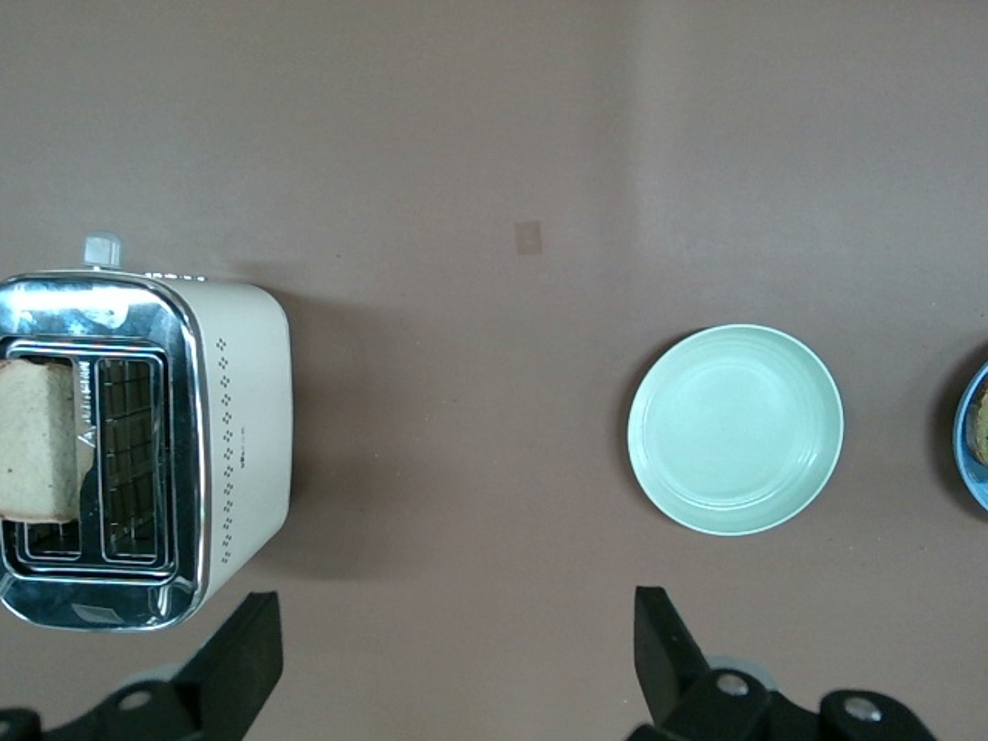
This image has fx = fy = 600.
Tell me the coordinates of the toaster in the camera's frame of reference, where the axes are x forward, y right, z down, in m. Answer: (0.386, -0.207, -0.012)
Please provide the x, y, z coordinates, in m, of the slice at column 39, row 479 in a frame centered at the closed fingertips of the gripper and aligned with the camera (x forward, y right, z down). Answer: (0.222, -0.289, 0.004)
